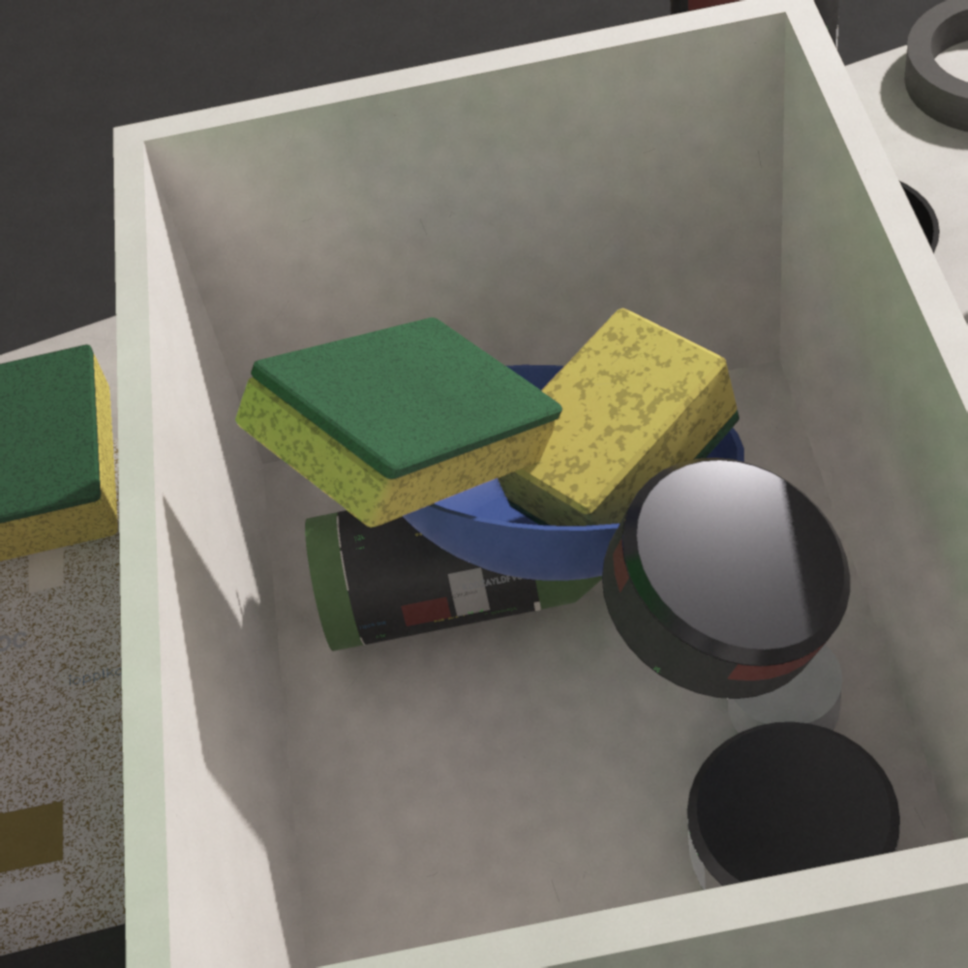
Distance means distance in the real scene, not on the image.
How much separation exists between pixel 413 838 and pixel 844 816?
185 mm

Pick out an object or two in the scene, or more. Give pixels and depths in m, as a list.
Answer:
- sponge [396,417]: 0.580 m

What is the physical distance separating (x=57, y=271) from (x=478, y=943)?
1657 millimetres

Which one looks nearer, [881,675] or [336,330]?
[881,675]

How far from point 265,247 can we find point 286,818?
25.4 cm

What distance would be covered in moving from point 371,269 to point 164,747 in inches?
12.60

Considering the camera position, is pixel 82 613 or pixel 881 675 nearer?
pixel 881 675

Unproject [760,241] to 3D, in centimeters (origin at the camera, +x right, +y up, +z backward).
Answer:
(13.3, 11.6, -79.4)

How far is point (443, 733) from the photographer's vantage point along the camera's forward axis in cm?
75.0

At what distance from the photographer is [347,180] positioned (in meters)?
0.727

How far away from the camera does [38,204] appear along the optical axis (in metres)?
2.069

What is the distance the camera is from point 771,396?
33.37 inches

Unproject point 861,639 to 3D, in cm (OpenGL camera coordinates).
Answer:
(17.1, -7.1, -75.2)

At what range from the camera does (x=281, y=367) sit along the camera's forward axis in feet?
1.906

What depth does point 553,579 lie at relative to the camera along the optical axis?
66.4 centimetres

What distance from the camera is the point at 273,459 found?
2.827 ft

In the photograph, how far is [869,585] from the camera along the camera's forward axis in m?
0.753

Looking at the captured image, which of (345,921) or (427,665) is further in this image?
(427,665)
